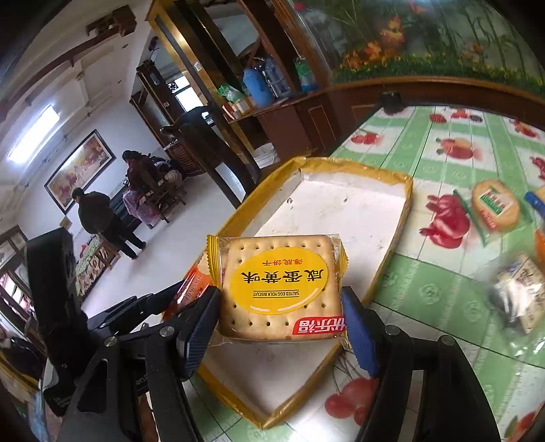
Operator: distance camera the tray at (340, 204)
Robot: approximately 26.3 cm
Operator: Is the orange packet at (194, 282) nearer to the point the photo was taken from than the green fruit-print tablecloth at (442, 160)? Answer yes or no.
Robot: yes
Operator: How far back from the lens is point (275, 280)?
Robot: approximately 11.1 cm
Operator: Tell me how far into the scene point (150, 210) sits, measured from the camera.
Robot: approximately 270.4 cm
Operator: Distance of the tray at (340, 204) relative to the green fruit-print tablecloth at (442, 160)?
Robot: approximately 19.3 cm
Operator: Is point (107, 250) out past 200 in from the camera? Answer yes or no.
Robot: no
